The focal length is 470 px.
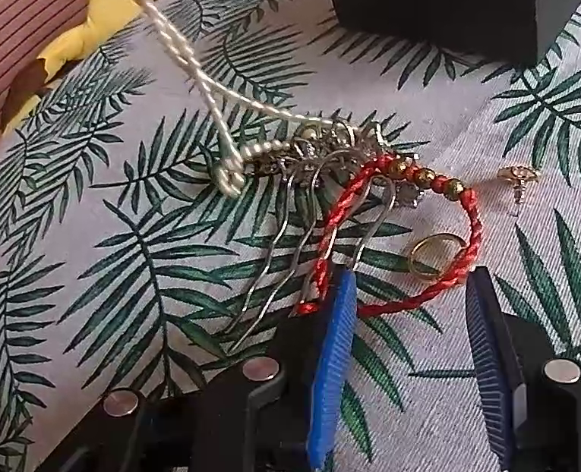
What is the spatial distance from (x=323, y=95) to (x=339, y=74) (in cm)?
1.7

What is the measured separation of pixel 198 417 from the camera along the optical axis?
0.244 ft

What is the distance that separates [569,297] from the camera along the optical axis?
0.12m

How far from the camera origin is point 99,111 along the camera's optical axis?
317 millimetres

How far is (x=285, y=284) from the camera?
168mm

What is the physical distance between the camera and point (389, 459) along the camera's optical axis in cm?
11.9

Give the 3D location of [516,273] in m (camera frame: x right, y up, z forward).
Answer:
(0.070, -0.013, 0.135)

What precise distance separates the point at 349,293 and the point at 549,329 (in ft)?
0.21

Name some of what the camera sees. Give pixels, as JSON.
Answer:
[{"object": "cream pearl bead necklace", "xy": [163, 26]}, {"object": "red braided cord bracelet", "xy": [475, 216]}]

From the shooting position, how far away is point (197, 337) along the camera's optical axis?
0.17 m

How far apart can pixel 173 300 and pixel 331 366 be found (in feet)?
0.36

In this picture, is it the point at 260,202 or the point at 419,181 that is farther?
the point at 260,202

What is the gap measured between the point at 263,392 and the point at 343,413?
0.06 m

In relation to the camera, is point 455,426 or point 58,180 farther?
point 58,180

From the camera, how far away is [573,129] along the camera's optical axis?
156 mm

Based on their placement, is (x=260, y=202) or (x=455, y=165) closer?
(x=455, y=165)

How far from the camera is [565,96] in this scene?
168 millimetres

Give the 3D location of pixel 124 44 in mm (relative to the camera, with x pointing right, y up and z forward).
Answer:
(-160, 164, 384)
